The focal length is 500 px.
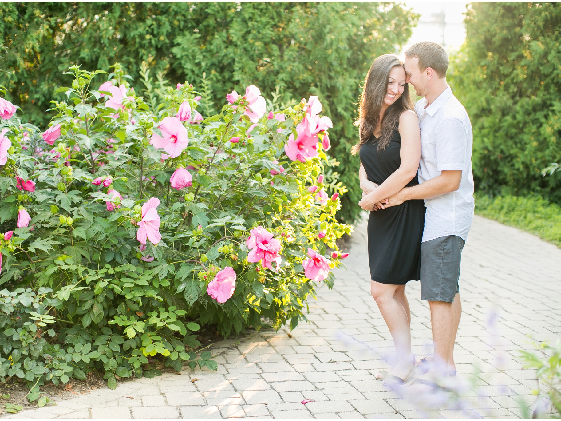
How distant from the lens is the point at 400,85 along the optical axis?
2755 millimetres

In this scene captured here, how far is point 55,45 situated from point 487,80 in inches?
309

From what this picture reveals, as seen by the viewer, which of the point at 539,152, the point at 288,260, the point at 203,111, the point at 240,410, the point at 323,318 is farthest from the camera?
the point at 539,152

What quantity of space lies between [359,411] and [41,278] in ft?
5.79

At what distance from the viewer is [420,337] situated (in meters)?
3.58

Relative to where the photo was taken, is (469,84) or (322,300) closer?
(322,300)

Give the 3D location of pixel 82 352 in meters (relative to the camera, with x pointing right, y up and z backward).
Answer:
(-1.05, -0.76, -2.66)

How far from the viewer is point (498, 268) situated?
567 cm

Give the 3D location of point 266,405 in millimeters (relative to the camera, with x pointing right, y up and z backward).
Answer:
(-72, -985, -2550)

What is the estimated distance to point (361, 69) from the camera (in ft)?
20.3

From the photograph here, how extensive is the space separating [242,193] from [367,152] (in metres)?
0.79

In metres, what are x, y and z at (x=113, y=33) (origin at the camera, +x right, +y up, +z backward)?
(-1.85, 1.95, -5.54)

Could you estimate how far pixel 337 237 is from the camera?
131 inches

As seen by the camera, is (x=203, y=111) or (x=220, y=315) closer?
(x=220, y=315)

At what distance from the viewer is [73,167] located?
304 centimetres

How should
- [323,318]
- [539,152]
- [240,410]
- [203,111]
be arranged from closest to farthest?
[240,410]
[323,318]
[203,111]
[539,152]

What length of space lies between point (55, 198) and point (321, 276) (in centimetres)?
152

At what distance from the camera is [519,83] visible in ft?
31.4

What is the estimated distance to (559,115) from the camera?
8.80 m

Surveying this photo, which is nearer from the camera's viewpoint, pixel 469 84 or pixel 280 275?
pixel 280 275

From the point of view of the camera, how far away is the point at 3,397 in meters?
2.40

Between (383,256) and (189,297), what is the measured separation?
108cm

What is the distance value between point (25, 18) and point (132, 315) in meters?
4.18
